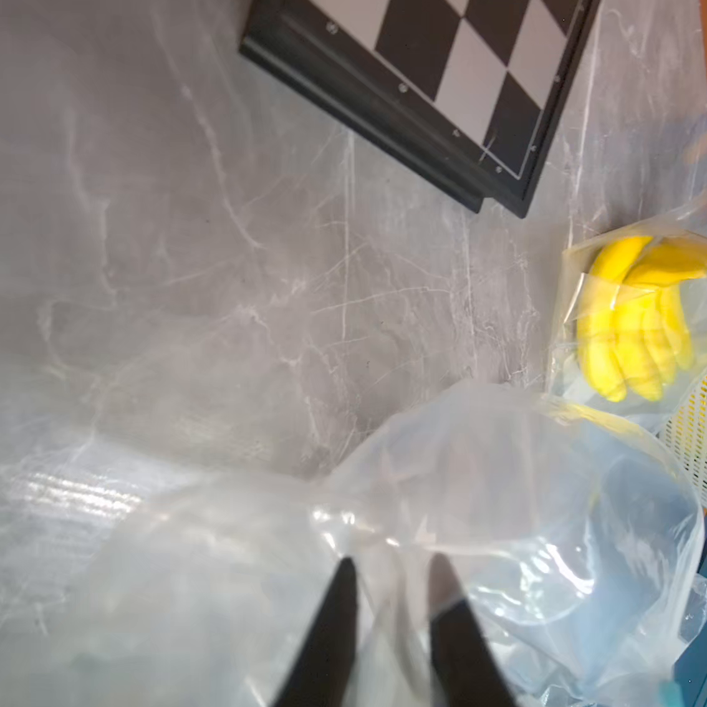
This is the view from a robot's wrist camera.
If the yellow banana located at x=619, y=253 were slid sideways to the nearer side edge of the photo, which edge would it reach, right or left? Answer: Right.
If you push the yellow banana sideways from its right side, as seen from the camera, does it move toward the gripper or away from the gripper? Answer: Toward the gripper.
